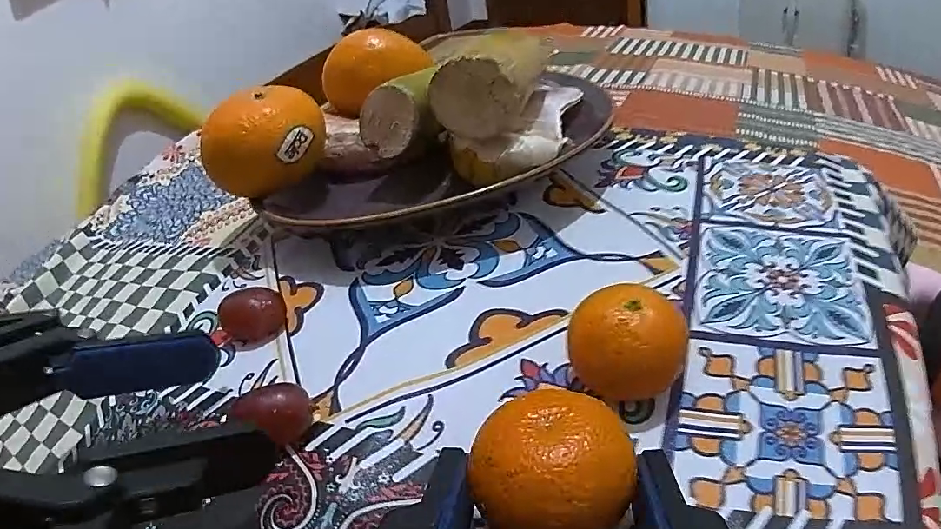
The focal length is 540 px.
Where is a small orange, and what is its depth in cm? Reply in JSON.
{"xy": [551, 467], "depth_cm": 10.5}
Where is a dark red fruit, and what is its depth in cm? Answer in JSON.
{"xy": [251, 314], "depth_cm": 18.0}
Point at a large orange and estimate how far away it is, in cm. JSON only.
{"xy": [261, 142], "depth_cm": 20.0}
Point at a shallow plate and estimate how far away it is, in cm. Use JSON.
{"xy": [425, 185], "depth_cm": 24.4}
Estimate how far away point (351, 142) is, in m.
0.248
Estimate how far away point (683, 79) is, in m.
0.864
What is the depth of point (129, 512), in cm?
8.6
